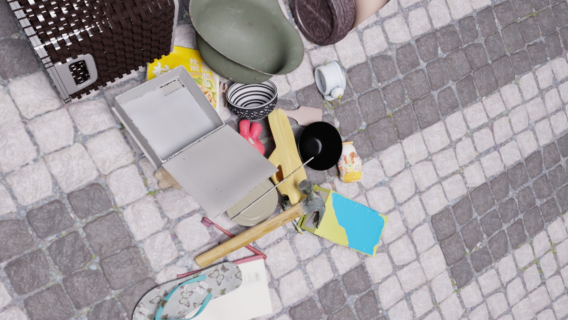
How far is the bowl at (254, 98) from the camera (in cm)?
97.0
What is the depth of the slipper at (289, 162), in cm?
98.9
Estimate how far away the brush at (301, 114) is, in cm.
105.1
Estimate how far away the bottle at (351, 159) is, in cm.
107.6
